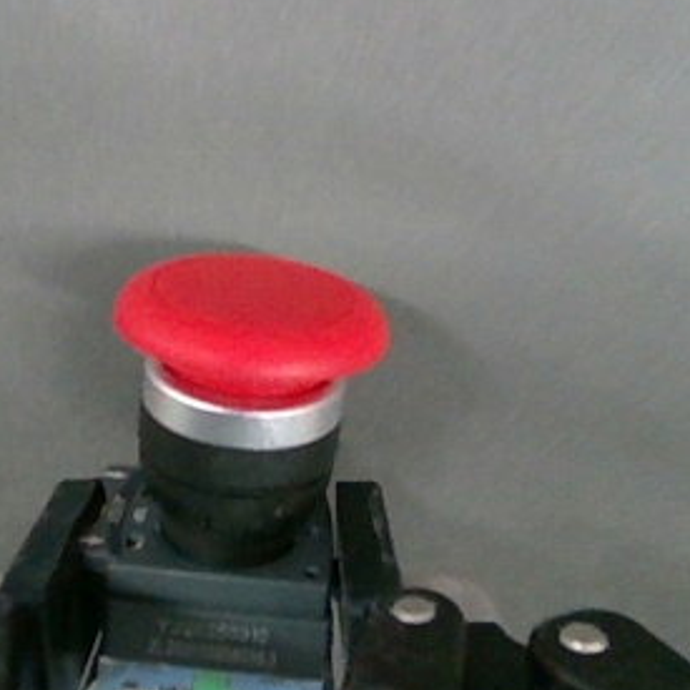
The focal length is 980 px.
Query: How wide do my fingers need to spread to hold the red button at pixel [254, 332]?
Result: 41 millimeters
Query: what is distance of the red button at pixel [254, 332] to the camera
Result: 141 millimeters
